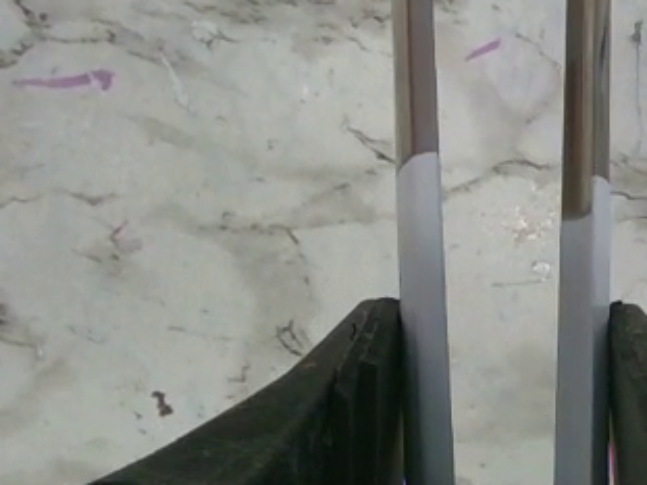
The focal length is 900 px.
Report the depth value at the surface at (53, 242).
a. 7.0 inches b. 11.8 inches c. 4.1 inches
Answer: b
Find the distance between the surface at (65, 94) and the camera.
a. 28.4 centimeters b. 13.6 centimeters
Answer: a
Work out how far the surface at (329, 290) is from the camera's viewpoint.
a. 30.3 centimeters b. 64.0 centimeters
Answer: a
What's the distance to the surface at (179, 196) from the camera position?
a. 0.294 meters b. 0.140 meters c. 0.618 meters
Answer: a
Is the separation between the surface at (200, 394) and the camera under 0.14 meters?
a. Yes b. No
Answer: b
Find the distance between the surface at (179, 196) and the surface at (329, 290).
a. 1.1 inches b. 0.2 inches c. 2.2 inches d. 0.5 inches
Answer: c
